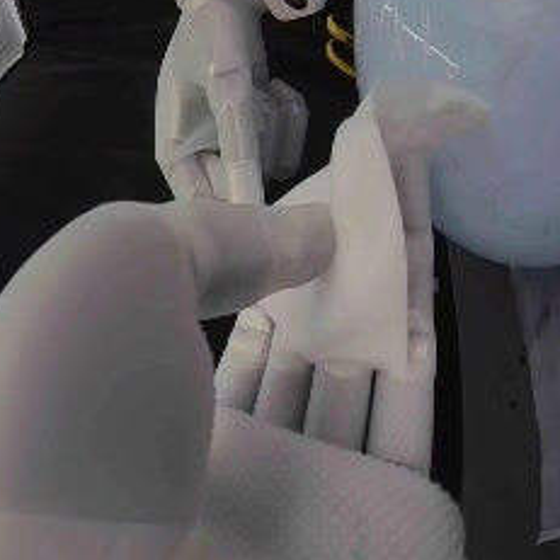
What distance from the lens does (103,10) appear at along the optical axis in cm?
98.1

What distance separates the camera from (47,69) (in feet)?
3.200

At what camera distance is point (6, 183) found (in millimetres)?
733

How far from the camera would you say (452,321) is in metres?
0.358

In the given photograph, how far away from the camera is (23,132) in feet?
2.709

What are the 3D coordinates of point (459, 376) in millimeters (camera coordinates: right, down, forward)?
(193, 81, 329)

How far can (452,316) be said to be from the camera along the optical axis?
36.0 cm

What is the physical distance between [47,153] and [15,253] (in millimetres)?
298

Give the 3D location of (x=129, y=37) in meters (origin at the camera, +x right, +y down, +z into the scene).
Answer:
(-0.527, -0.743, 1.014)

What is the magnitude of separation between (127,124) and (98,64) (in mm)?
377

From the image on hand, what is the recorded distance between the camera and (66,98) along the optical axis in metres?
0.896

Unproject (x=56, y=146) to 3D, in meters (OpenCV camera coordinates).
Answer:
(-0.657, -0.327, 0.797)

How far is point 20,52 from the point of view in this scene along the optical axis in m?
1.042

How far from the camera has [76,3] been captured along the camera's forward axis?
0.961 meters
